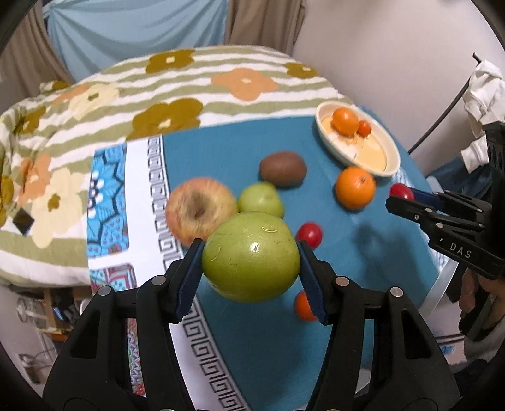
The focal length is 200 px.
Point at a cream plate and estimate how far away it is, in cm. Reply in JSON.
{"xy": [346, 154], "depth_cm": 27.3}
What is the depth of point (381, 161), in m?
0.331
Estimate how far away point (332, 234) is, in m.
0.239
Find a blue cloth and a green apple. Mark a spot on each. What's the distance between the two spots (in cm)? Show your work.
Blue cloth: pixel (272, 353), depth ~ 15.5 cm
Green apple: pixel (251, 257), depth ~ 8.7 cm
Gap in the image plane ~ 14.2 cm
Depth gap = 15.5 - 8.7 = 6.8 cm
Total distance = sqrt(gap in the image plane**2 + depth gap**2) = sqrt(14.2**2 + 6.8**2) = 15.7 cm
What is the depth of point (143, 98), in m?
0.623
